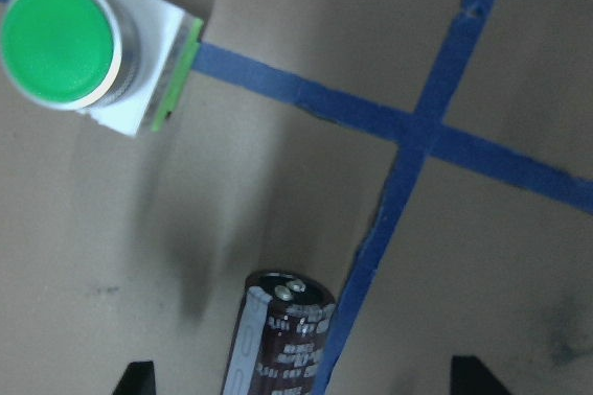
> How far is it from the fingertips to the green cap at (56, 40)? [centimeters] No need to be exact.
About 12 centimetres from the green cap at (56, 40).
